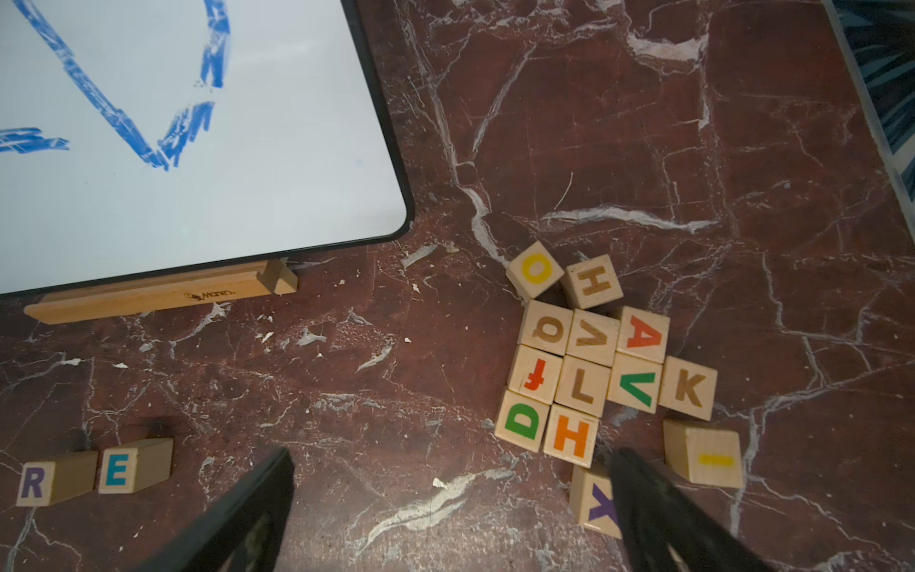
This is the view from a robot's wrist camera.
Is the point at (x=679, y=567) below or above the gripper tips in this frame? below
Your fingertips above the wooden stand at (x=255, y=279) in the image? no
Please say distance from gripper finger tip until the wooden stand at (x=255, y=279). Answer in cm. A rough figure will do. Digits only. 19
